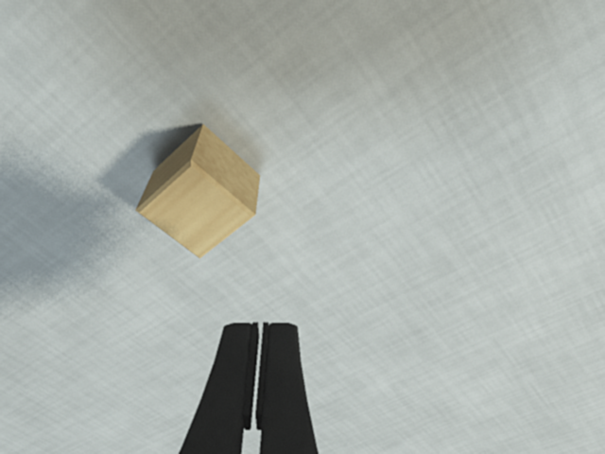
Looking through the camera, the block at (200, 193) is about 15.5 cm away.
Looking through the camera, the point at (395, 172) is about 18.2 cm away.
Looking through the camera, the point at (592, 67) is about 16.0 cm away.
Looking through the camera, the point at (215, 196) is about 15.5 cm away.
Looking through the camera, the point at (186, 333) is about 23.0 cm away.
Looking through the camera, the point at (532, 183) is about 18.5 cm away.
